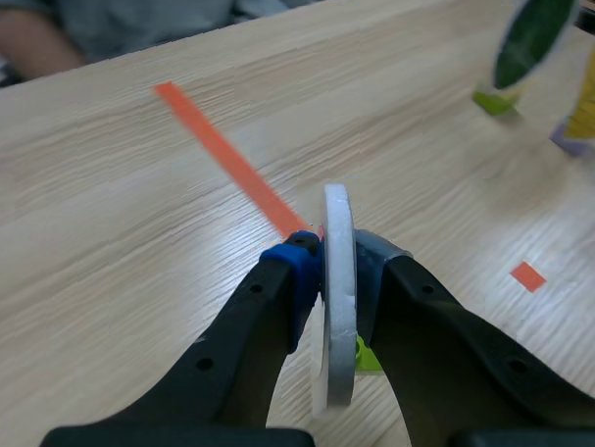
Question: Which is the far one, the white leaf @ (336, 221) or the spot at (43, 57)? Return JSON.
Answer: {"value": "spot at (43, 57)"}

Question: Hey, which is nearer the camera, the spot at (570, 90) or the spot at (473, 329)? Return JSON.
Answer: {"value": "spot at (473, 329)"}

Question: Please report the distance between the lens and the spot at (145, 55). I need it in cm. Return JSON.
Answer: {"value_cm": 38.4}

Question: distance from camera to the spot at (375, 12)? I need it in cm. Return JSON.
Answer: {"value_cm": 47.7}

